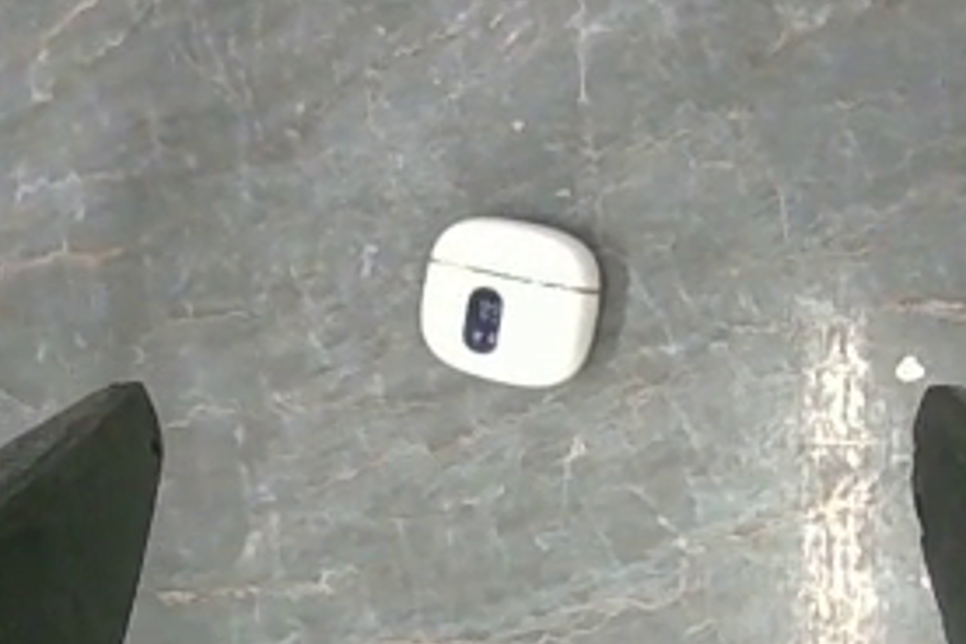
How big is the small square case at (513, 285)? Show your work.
Actual span ≈ 4.6 cm
Endpoints: (497, 384), (524, 221)
Span in pixels = √((524 - 497)² + (384 - 221)²) = 165 px
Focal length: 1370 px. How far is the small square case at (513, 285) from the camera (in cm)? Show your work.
Depth = focal length × actual span / span in pixels = 1370 × 4.6 / 165 = 38.2 cm
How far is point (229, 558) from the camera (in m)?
0.454
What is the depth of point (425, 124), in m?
0.427
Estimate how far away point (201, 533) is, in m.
0.460
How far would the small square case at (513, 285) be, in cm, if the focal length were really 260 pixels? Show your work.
Depth = focal length × actual span / span in pixels = 260 × 4.6 / 165 = 7.2 cm
